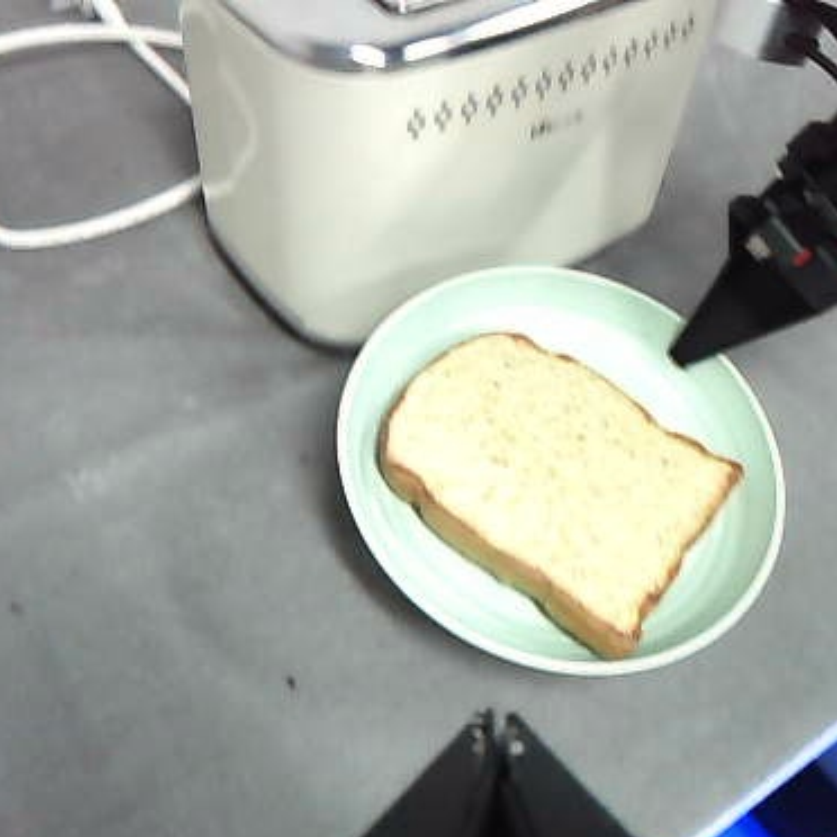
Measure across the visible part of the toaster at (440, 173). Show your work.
Actual size: about 24.8 cm
Opposite edges: (201, 173), (664, 173)
Size in the image = 664 - 201 = 463 px
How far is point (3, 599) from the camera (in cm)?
44.8
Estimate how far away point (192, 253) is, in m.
0.57
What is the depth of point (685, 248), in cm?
62.0
